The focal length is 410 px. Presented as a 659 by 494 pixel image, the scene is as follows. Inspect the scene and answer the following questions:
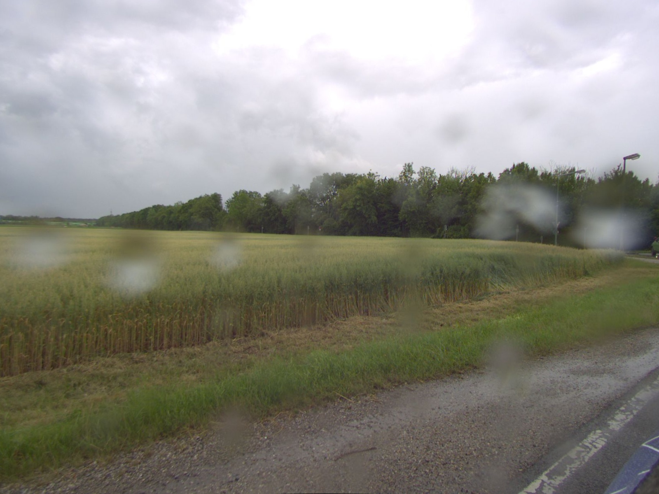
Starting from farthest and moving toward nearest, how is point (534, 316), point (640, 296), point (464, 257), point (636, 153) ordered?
1. point (636, 153)
2. point (464, 257)
3. point (640, 296)
4. point (534, 316)

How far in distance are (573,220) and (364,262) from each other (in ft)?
178

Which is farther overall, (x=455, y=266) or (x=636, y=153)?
(x=636, y=153)

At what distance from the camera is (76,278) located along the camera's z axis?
20.7 ft

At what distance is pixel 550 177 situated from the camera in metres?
58.7

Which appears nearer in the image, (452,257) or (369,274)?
(369,274)

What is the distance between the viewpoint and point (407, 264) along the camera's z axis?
35.2 ft

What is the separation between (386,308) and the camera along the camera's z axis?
8.94 m

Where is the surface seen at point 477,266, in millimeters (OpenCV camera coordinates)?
(4127, 526, 11427)

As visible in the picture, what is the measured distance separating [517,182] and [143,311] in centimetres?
6119

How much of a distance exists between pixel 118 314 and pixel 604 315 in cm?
815

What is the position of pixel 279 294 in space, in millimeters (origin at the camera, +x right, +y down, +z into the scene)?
(-939, 857, 7586)

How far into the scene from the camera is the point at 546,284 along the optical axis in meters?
13.7

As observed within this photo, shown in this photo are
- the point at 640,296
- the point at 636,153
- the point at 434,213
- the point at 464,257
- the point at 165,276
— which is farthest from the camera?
the point at 434,213

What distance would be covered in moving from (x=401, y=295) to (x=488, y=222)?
56221mm

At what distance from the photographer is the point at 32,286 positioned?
5.71 m

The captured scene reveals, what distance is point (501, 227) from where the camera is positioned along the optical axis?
202 feet

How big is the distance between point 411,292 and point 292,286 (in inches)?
126

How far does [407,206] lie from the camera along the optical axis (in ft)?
241

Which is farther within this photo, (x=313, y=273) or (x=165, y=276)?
(x=313, y=273)

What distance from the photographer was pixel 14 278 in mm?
6086

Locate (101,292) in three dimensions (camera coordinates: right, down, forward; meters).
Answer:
(-3.12, 0.60, 5.58)

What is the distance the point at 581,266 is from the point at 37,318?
17757mm
